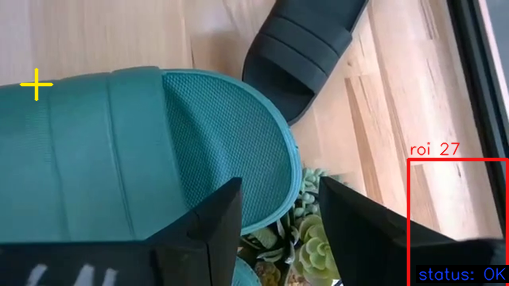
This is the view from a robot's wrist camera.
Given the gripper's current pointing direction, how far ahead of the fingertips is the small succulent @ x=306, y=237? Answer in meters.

0.089

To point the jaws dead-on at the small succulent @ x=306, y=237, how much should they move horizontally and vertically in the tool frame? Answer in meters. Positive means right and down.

[0.031, 0.103]

